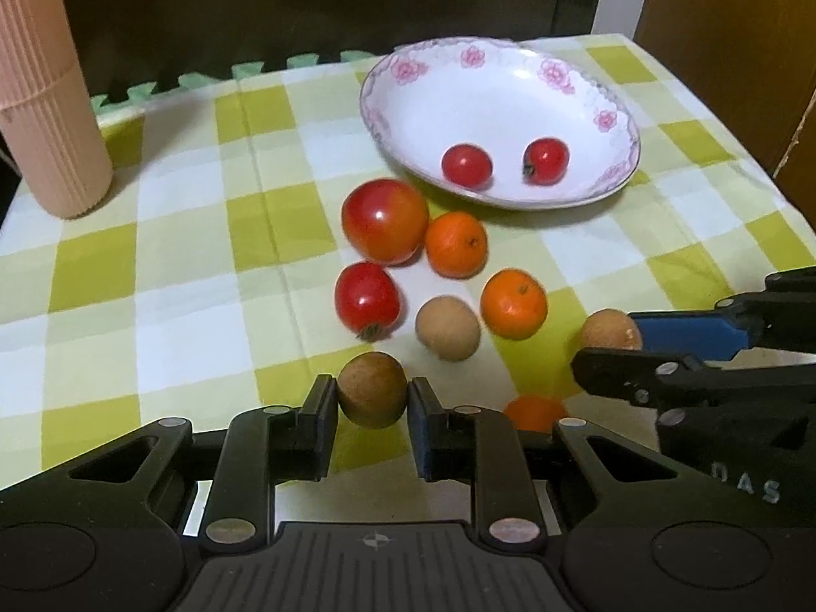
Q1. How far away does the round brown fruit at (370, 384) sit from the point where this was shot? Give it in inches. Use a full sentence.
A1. The round brown fruit at (370, 384) appears at a camera distance of 5.7 in.

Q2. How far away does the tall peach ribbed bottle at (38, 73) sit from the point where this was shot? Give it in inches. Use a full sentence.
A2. The tall peach ribbed bottle at (38, 73) appears at a camera distance of 7.3 in.

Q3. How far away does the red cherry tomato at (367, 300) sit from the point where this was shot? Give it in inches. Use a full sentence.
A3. The red cherry tomato at (367, 300) appears at a camera distance of 8.3 in.

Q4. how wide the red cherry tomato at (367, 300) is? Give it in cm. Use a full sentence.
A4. To fit around the red cherry tomato at (367, 300), the fingers should spread 3.3 cm.

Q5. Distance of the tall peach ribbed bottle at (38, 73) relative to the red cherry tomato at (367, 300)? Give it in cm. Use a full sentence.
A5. The straight-line distance between the red cherry tomato at (367, 300) and the tall peach ribbed bottle at (38, 73) is 20.5 cm.

